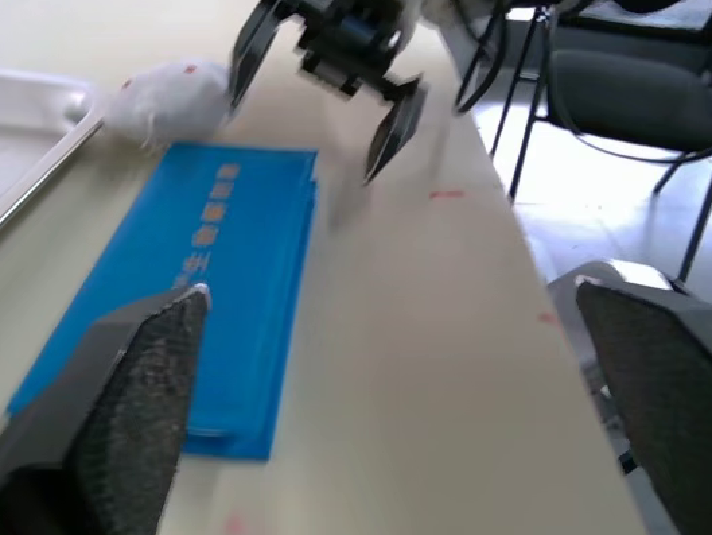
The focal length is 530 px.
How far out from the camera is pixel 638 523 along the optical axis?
6.97 inches

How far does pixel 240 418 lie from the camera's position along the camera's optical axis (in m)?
0.17

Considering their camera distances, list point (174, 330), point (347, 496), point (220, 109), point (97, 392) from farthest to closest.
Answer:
1. point (220, 109)
2. point (347, 496)
3. point (174, 330)
4. point (97, 392)

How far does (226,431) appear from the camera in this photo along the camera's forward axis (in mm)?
168

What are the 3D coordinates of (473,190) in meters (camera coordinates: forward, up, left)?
(0.310, 0.045, -0.069)

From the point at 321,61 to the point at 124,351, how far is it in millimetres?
257

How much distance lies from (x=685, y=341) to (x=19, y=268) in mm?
254

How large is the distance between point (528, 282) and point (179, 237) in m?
0.16

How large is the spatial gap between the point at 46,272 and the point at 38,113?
0.511ft

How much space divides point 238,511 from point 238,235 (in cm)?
11.3

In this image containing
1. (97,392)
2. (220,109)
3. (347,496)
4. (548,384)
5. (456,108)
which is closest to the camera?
(97,392)

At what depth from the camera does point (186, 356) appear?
0.289ft

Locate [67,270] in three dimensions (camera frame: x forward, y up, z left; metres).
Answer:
(0.235, -0.001, 0.130)

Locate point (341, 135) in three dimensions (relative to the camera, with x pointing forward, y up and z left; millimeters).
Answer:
(345, 87, 10)

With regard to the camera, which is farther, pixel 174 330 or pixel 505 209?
pixel 505 209

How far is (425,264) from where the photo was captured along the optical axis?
258 mm

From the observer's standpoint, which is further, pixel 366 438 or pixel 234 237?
pixel 234 237

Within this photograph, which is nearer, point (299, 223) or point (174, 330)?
point (174, 330)

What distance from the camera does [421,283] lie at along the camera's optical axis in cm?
24.8

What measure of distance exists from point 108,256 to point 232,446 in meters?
0.10

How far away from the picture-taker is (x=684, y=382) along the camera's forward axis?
73mm

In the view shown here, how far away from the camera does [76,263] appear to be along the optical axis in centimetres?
23.9

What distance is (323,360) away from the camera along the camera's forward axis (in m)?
0.21
